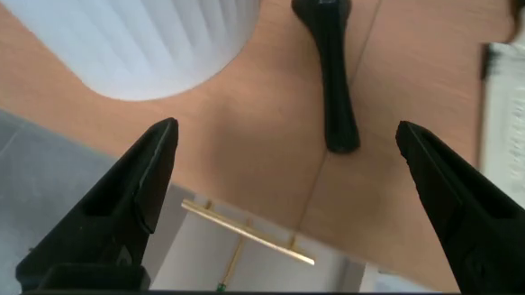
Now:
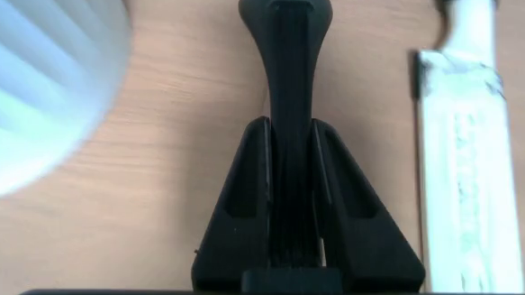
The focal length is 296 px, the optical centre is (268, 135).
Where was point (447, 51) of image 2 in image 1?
[516, 45]
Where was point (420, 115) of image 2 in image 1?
[485, 90]
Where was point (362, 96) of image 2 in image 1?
[438, 72]
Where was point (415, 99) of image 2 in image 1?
[482, 79]
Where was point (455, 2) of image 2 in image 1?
out of view
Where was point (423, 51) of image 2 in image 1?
[495, 43]
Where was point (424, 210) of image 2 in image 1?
[482, 158]
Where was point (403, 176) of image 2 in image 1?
[467, 134]
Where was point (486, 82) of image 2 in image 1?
out of view
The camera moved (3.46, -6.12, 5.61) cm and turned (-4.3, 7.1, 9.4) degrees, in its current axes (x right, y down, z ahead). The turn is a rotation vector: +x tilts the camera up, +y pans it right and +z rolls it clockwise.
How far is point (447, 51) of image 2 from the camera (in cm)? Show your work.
In image 1: (516, 45)
Lens distortion: small
Corrected for the turn = (516, 45) rotated by (4.3, -7.1, -9.4) degrees = (447, -5)
Parallax in y = -5 - 51 = -56 px
Pixels from centre = -5 - 135 = -140 px
Depth = (focal length * move down - pixels from centre * move ahead) / parallax = (296 * (-6.12) - (-140) * 5.61) / (-56) = (-1811.52 - (-785.4)) / (-56) = -1026.12 / (-56) = 18.3 cm
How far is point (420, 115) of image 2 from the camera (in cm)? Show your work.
In image 1: (485, 90)
Lens distortion: small
Corrected for the turn = (485, 90) rotated by (4.3, -7.1, -9.4) degrees = (425, 41)
Parallax in y = 41 - 115 = -74 px
Pixels from centre = 41 - 135 = -94 px
Depth = (focal length * move down - pixels from centre * move ahead) / parallax = (296 * (-6.12) - (-94) * 5.61) / (-74) = (-1811.52 - (-527.34)) / (-74) = -1284.18 / (-74) = 17.4 cm
